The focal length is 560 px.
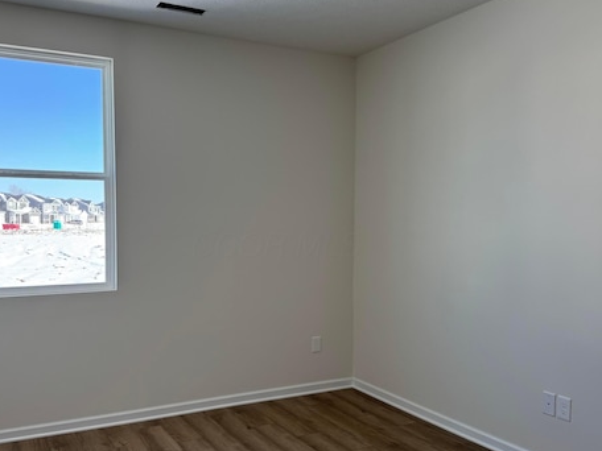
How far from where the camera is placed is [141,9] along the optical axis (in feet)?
11.3

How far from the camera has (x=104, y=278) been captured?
3643 millimetres

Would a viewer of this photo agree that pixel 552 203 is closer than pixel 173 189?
Yes

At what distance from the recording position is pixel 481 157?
3.46m

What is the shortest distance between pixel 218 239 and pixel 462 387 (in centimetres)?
189

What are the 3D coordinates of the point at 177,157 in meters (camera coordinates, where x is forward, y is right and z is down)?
(3.81, -0.84, -0.46)

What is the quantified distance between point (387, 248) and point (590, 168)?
1623mm

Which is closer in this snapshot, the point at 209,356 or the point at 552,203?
the point at 552,203

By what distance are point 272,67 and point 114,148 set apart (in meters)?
1.32

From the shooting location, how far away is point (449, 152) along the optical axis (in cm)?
368

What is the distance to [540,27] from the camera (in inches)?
122

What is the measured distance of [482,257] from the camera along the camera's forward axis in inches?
135

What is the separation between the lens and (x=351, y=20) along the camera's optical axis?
12.0 feet

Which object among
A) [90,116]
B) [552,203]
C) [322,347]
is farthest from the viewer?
[322,347]

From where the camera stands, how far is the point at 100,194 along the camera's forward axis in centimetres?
363

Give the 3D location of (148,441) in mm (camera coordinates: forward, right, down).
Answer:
(3343, -925, 1309)

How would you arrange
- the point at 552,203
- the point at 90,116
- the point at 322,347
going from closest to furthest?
1. the point at 552,203
2. the point at 90,116
3. the point at 322,347

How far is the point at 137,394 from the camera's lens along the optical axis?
12.1 ft

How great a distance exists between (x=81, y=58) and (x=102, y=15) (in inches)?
11.8

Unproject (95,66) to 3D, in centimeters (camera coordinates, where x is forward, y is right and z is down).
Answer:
(362, -132, -102)

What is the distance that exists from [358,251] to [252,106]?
4.59 ft

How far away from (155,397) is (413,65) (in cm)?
288

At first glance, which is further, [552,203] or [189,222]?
[189,222]
